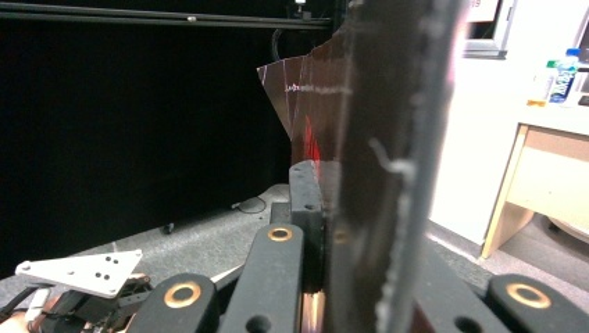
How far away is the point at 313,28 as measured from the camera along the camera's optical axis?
4.569ft

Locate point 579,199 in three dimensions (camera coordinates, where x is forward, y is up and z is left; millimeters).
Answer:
(1122, -122, -1073)

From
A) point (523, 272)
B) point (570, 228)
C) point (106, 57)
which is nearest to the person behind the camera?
point (106, 57)

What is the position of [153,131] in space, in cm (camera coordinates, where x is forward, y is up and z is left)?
(125.3, 14.8, 58.2)

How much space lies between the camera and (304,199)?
0.091 metres

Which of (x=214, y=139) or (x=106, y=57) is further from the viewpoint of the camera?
(x=214, y=139)

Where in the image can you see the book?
[388,139]

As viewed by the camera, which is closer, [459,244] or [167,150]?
[167,150]

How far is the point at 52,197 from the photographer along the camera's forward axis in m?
1.117

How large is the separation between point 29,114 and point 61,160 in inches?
7.24

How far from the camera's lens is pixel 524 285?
2.29 inches

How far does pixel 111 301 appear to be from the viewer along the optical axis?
0.306m

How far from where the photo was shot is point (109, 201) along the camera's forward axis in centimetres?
126.1

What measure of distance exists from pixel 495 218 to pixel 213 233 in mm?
1378

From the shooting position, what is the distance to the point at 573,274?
1362 mm

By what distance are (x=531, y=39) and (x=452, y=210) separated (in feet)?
2.647

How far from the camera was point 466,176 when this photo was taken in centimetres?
142.0

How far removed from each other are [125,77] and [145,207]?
0.586m
